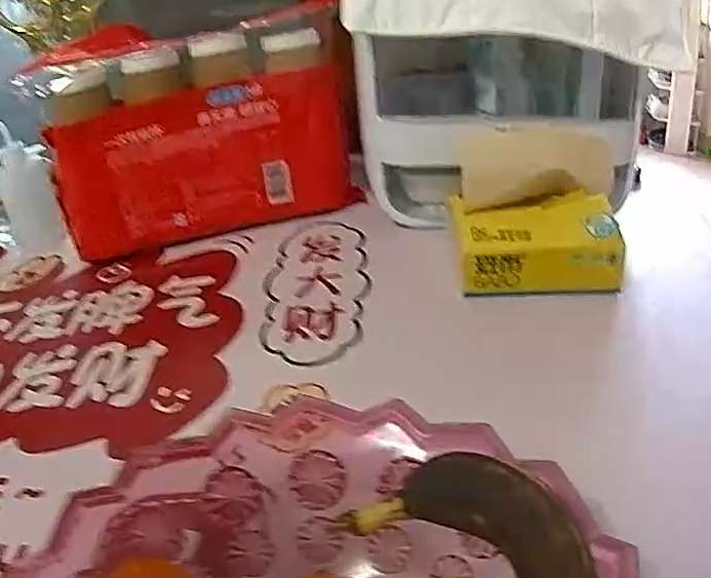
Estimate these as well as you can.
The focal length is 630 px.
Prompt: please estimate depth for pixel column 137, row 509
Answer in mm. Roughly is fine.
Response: 272

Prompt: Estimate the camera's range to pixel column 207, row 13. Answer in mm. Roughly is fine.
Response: 686

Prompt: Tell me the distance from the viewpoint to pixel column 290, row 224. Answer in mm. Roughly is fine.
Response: 635

